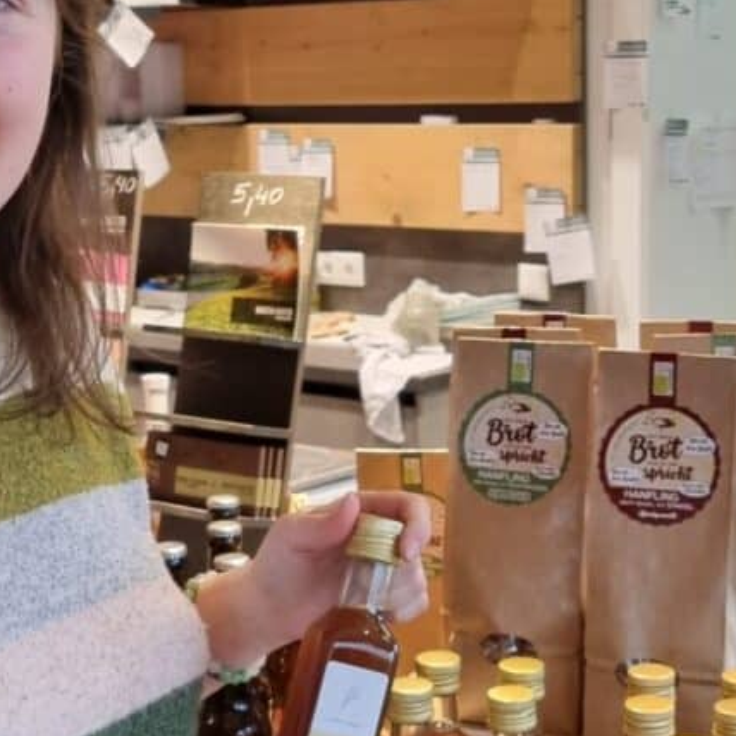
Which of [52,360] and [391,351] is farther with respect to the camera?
[391,351]

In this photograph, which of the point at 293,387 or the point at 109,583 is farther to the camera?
the point at 293,387

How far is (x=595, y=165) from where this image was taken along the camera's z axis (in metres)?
3.97

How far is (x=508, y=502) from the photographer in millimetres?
1307

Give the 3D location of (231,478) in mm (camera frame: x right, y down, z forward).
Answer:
(-158, 129, 1905)

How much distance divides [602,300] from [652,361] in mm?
2790

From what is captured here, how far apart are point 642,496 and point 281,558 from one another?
0.30 meters

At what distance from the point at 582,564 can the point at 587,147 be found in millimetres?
2786

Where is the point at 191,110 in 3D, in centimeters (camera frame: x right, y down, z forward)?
(-50, -73, 474)

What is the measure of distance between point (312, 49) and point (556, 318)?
286 cm

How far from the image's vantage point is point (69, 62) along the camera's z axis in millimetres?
1105

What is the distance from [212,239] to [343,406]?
1919 millimetres

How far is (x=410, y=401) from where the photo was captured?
3.68 meters

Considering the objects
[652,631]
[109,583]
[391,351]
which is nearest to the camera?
[109,583]

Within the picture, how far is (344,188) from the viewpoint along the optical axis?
443 centimetres

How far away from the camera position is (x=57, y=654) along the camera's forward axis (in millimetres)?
891

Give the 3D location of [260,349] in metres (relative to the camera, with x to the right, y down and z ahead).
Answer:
(-0.12, -0.02, 1.90)

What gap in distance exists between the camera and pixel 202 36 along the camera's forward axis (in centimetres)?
466

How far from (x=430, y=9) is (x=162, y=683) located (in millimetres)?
3390

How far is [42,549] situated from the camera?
2.99 ft

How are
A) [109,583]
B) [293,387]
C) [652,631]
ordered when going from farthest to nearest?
[293,387] > [652,631] > [109,583]

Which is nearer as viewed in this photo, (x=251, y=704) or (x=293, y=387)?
(x=251, y=704)

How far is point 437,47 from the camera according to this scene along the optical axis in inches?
164
